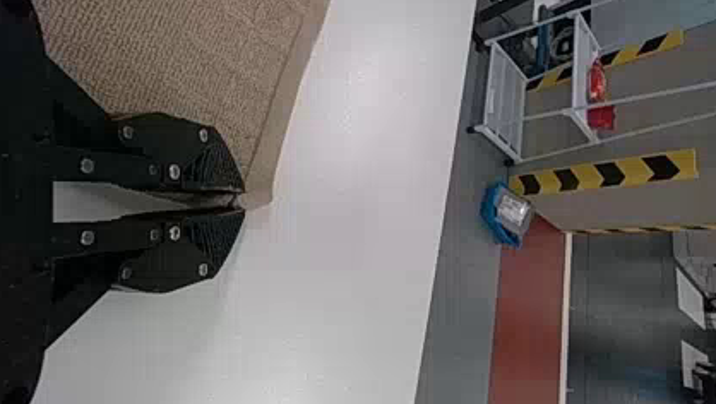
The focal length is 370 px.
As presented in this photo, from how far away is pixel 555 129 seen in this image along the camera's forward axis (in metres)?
1.94

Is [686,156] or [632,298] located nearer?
[686,156]

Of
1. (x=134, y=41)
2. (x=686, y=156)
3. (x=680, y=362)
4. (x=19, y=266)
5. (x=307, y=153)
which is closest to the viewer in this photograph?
(x=19, y=266)

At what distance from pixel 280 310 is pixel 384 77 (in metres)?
0.18

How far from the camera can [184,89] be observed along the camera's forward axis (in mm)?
186

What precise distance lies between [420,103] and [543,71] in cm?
226.6

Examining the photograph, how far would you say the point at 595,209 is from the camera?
2.04 meters

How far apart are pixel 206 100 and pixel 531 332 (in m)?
2.34

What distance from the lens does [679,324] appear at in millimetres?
4768

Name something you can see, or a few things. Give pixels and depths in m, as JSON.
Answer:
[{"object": "towel", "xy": [192, 65], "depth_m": 0.189}]

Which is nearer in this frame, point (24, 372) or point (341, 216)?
point (24, 372)

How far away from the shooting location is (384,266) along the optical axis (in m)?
0.27

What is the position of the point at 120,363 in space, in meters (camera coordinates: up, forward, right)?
(-0.070, 0.161, -0.103)

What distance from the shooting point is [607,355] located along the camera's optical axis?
289.4 centimetres

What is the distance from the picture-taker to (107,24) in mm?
167

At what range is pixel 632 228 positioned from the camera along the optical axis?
2178 mm

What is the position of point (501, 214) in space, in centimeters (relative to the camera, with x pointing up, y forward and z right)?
(-6.4, 183.9, 71.2)
